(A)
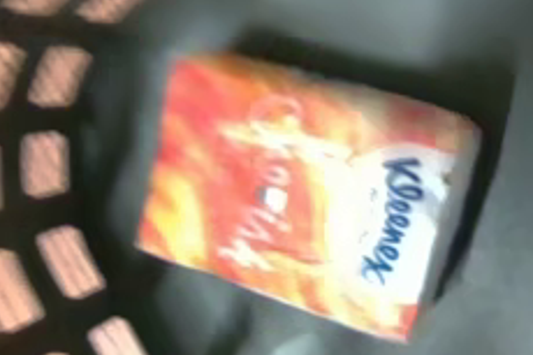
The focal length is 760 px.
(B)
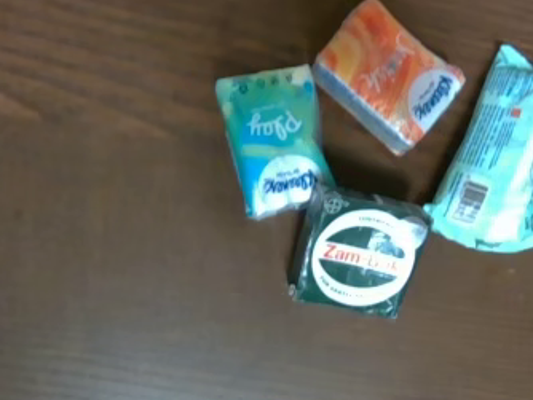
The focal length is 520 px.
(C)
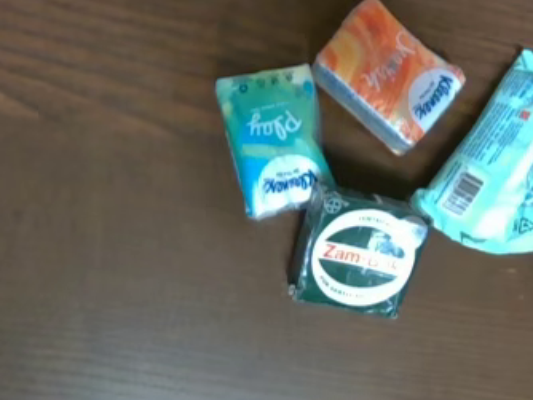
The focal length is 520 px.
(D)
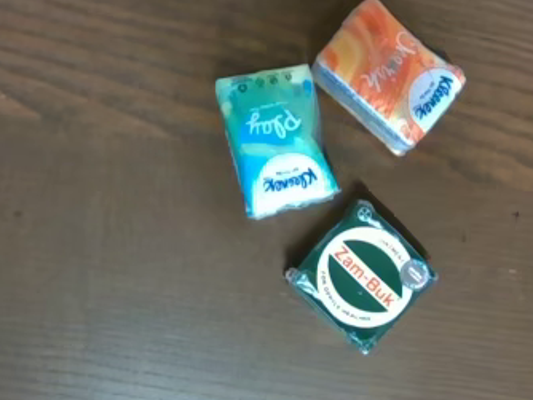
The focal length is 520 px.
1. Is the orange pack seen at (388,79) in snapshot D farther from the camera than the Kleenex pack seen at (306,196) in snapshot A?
Yes.
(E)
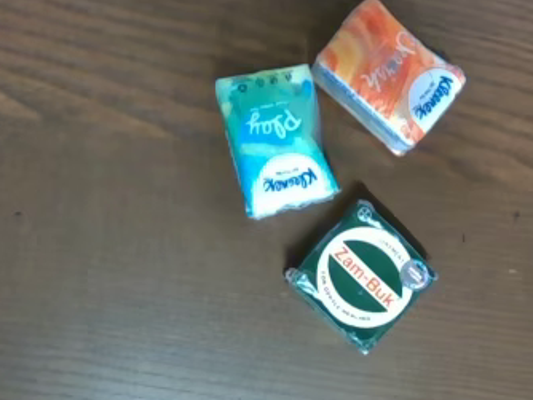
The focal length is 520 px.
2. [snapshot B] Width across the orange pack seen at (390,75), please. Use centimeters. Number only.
7.3
